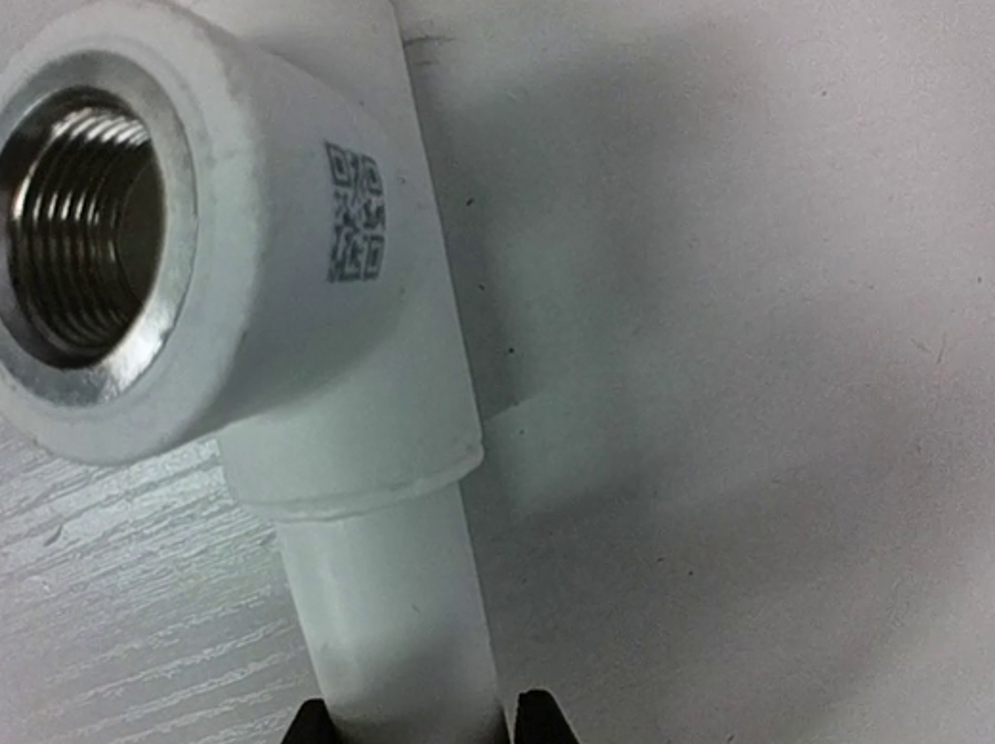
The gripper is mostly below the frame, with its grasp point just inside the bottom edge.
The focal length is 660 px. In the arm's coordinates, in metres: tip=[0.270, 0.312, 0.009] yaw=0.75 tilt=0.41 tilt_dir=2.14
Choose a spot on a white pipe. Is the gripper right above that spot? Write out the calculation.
White pipe: pixel (396, 640)
Going straight down, the gripper lands at: (444, 719)
Offset right in the picture ≈ -0.007 m
Offset up in the picture ≈ 0.020 m
Picture right, in the arm's axes = (cos(yaw), sin(yaw)) = (cos(0.75), sin(0.75)) = (0.732, 0.682)
Picture up, in the arm's axes = (-sin(yaw), cos(yaw)) = (-0.682, 0.732)
Move = offset right × picture right + offset up × picture up = -0.007 × (0.732, 0.682) + 0.020 × (-0.682, 0.732) = (-0.019, 0.010) m
Target = tip + move = (0.270, 0.312) + (-0.019, 0.010) = (0.251, 0.322) m
Length of the move = √((-0.019)² + 0.010²) = 0.021 m
Lined up (within 0.02 m)? 0.021 ≥ 0.02, so no
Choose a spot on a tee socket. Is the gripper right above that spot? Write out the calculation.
Tee socket: pixel (83, 247)
Going straight down, the gripper lands at: (444, 719)
Offset right in the picture ≈ -0.037 m
Offset up in the picture ≈ 0.067 m
Picture right, in the arm's axes = (cos(yaw), sin(yaw)) = (cos(0.75), sin(0.75)) = (0.732, 0.682)
Picture up, in the arm's axes = (-sin(yaw), cos(yaw)) = (-0.682, 0.732)
Move = offset right × picture right + offset up × picture up = -0.037 × (0.732, 0.682) + 0.067 × (-0.682, 0.732) = (-0.073, 0.024) m
Target = tip + move = (0.270, 0.312) + (-0.073, 0.024) = (0.197, 0.336) m
Length of the move = √((-0.073)² + 0.024²) = 0.077 m
Lined up (within 0.02 m)? 0.077 ≥ 0.02, so no
